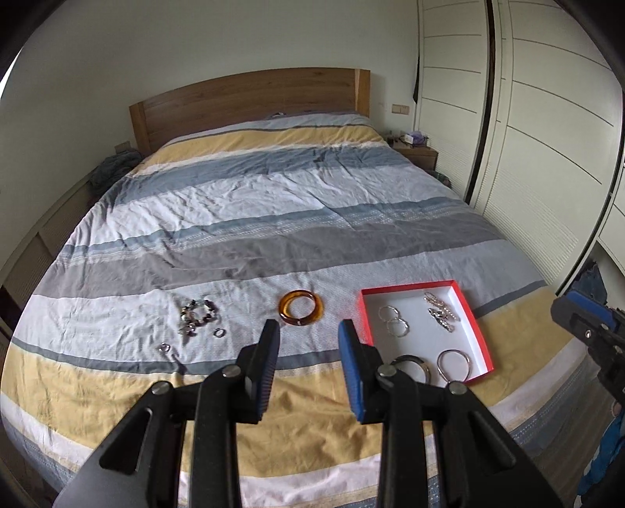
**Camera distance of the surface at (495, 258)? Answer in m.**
Roughly 0.506 m

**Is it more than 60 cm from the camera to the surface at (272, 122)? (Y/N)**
Y

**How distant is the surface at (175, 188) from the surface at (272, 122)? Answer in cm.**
Roughly 80.4 cm

